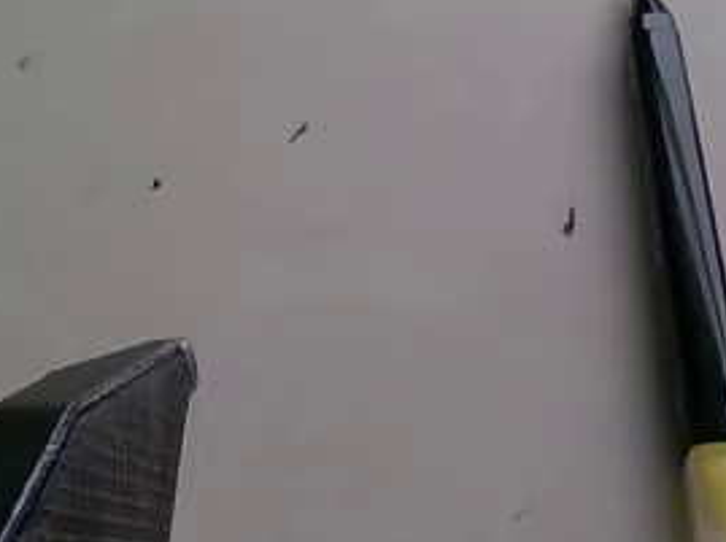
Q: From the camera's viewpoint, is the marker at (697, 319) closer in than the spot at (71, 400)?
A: No.
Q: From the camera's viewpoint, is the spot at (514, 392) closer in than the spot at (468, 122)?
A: Yes.
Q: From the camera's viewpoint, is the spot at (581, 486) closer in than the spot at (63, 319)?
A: Yes.
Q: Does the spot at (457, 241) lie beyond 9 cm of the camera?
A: Yes.
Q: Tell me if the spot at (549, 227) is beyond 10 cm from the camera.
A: Yes.
